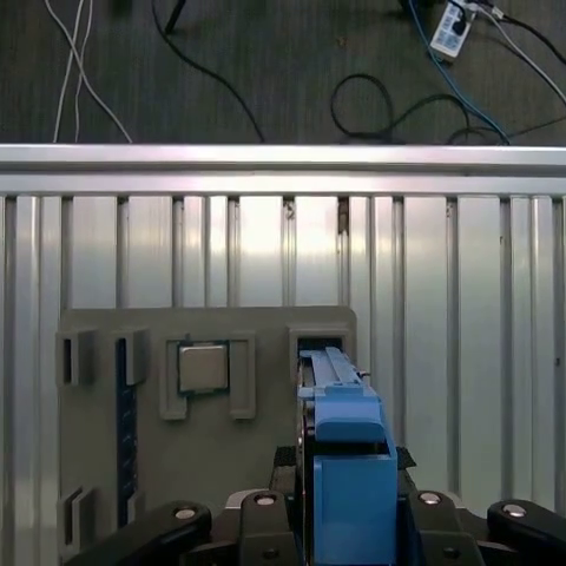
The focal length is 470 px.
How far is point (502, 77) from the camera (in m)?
1.21
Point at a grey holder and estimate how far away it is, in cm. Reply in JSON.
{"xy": [99, 471], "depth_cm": 32.3}
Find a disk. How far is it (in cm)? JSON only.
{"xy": [348, 471], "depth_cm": 12.0}
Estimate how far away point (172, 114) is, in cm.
118.2
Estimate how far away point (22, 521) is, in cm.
33.0
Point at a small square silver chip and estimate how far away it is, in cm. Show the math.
Position in the image: (202, 366)
Edges: (203, 343), (203, 393)
Apparent size = 393 − 343 = 50 px
Actual size ≈ 3.4 cm
Depth = focal length × actual size / apparent size = 470 × 3.4 / 50 = 32.0 cm
